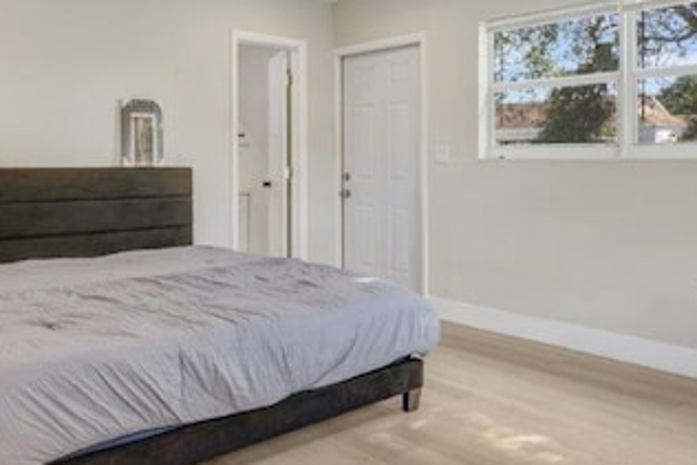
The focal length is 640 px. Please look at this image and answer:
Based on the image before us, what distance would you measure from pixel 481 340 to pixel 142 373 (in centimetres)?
280

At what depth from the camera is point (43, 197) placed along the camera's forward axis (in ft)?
12.1

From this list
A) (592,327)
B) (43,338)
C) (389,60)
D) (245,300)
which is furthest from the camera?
(389,60)

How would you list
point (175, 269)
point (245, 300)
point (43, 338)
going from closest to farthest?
point (43, 338)
point (245, 300)
point (175, 269)

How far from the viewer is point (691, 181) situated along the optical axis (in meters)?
3.72

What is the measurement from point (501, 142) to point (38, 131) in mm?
3114

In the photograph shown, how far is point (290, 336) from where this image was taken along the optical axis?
2504 mm

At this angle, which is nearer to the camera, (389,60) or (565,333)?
(565,333)

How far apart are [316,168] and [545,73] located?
2.04 metres

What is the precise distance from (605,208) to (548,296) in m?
0.69

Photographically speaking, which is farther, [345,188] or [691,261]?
[345,188]

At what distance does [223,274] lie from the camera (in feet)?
10.8

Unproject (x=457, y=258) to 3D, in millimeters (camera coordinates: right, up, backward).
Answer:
(773, -178, -4822)

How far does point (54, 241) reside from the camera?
12.4 feet

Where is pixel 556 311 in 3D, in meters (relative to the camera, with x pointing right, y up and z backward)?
(1.31, -0.49, -4.34)

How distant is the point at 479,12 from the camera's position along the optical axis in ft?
14.9

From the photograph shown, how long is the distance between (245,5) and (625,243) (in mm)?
3183

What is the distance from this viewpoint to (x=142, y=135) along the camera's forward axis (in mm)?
4292

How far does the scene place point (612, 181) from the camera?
403cm

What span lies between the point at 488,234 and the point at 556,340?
0.82m

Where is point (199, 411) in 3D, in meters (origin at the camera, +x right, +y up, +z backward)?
(-0.52, -0.61, -2.22)

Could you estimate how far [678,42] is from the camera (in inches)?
150

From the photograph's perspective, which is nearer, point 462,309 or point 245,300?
point 245,300
